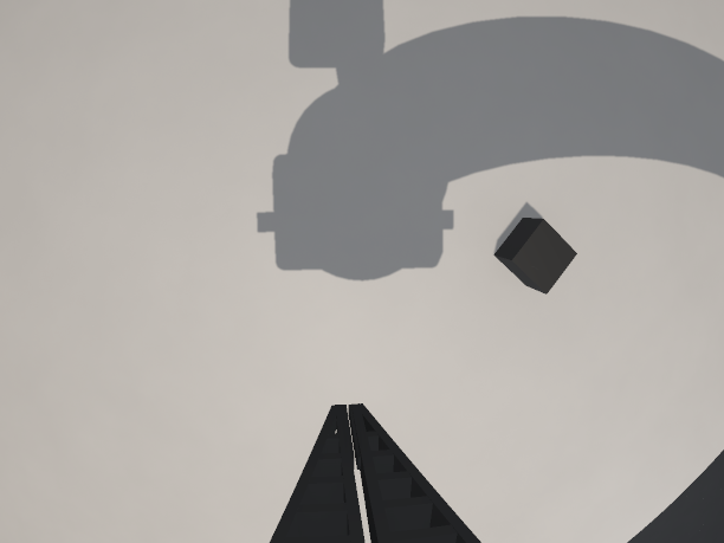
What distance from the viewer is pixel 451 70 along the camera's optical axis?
0.25m

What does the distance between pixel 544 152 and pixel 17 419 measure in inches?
16.76

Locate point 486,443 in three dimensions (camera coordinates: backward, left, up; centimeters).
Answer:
(-28.3, -8.6, -11.6)

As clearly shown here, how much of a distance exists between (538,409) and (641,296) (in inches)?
4.24

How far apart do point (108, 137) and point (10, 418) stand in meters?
0.23

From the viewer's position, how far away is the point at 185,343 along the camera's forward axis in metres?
0.26

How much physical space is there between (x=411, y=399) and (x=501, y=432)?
0.230 feet

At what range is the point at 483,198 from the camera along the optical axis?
0.26 metres

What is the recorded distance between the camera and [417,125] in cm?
25.3

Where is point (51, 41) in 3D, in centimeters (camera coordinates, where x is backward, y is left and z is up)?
(-22.9, 21.0, 16.0)

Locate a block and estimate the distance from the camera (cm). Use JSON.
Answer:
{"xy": [536, 253], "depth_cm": 23.7}

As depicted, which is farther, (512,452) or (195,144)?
(512,452)

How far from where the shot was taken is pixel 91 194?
24.6cm

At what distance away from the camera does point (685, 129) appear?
10.35 inches

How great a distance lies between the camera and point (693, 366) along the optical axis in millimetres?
288

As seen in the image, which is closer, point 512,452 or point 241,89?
point 241,89

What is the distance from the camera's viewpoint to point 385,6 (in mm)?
242
